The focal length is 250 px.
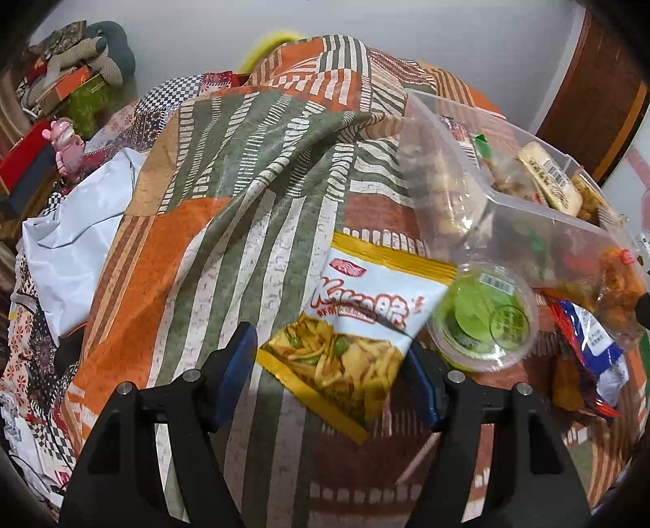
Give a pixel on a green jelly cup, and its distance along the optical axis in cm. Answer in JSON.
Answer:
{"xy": [485, 320], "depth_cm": 9.2}

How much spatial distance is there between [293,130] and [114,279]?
0.20 meters

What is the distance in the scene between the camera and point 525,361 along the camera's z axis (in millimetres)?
105

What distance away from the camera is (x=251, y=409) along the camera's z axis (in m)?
0.10

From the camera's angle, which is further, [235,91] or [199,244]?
[235,91]

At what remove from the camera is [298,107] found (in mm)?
181

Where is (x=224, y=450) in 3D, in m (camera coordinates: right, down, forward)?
(-0.048, 0.089, 0.086)

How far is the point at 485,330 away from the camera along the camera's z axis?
89 mm

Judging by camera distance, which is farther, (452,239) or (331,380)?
(452,239)

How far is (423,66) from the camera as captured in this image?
1.755 ft

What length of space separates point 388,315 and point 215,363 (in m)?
0.07

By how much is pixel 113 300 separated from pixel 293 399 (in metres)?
0.18

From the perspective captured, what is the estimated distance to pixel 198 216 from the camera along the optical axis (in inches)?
5.72

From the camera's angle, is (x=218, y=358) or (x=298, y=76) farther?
(x=298, y=76)

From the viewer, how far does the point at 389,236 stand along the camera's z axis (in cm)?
15.5

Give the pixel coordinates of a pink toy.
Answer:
(67, 150)

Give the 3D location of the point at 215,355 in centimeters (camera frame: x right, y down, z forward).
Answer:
(-4.2, 3.6, 8.5)

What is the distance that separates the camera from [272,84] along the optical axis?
1.181ft

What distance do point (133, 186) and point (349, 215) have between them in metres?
0.42

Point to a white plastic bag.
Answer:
(81, 231)
